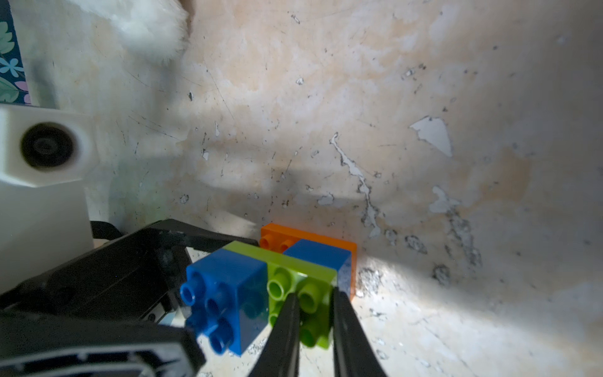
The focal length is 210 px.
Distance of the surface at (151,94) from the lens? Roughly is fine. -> Looks like 181 millimeters.
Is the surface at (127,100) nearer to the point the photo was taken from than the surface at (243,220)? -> no
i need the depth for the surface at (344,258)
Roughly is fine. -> Looks like 100 millimeters.
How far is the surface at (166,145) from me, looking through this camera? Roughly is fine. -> About 182 millimeters.
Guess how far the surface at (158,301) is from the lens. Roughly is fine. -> Maybe 134 millimeters.
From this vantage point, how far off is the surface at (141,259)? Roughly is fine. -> I'd estimate 127 millimeters.
